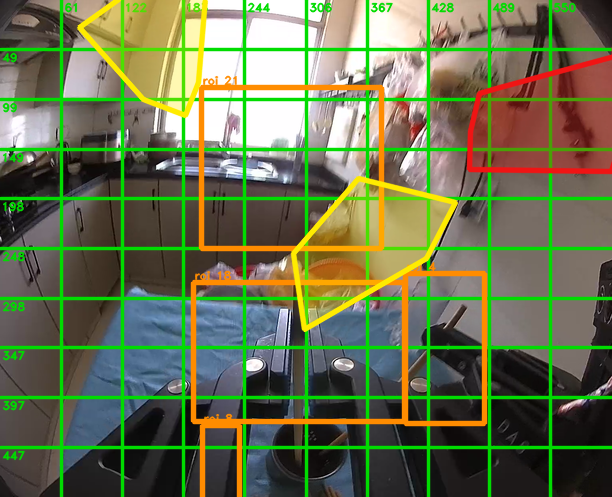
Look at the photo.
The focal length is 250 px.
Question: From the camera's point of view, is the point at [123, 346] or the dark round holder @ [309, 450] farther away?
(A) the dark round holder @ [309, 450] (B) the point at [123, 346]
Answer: B

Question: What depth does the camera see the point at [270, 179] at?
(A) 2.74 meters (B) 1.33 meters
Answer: B

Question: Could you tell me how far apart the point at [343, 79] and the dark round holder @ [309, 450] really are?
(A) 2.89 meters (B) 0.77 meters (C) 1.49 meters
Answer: C

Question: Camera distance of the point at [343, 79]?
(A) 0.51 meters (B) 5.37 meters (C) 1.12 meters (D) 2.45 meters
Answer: C

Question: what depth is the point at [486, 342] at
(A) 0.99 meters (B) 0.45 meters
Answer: B

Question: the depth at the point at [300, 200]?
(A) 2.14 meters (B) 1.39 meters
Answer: B

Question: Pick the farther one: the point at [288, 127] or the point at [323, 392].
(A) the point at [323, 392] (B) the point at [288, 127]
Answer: B

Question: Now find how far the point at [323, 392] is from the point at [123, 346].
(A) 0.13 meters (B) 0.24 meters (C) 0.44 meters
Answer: C

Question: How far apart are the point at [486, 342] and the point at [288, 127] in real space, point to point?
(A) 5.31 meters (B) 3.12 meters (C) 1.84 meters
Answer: C

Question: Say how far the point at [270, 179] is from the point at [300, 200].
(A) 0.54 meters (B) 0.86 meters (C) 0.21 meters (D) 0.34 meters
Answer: C

